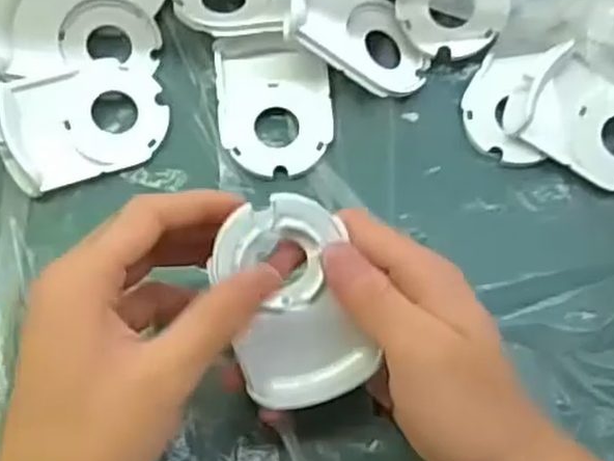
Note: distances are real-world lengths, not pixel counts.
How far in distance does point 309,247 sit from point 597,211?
174mm

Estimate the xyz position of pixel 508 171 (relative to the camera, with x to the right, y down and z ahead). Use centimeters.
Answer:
(10.3, -2.9, 40.1)

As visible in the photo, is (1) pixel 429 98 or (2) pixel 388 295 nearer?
(2) pixel 388 295

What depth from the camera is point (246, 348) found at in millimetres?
311

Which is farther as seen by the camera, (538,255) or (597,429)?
(538,255)

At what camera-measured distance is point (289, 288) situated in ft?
1.004

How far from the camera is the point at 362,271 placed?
0.291 metres

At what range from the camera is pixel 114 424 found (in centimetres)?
25.1

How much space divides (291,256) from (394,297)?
48 mm

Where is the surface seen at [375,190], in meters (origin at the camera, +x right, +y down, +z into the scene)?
(0.034, -0.019, 0.387)

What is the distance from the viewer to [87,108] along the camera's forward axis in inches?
15.45

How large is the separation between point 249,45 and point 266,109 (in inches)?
1.43

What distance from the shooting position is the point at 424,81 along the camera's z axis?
0.417 m

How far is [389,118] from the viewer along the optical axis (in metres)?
0.403

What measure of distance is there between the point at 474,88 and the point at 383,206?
0.087 metres

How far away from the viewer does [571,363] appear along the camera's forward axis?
1.167 feet

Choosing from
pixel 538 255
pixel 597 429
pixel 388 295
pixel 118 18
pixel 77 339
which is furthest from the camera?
pixel 118 18

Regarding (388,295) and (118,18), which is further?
(118,18)

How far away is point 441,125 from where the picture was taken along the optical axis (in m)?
0.411

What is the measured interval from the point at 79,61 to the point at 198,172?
0.283 ft

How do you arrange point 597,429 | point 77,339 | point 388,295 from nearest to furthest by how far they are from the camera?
point 77,339 < point 388,295 < point 597,429

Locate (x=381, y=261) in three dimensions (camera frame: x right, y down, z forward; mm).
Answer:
(29, 12, 303)

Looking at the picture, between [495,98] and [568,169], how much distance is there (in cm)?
5.4
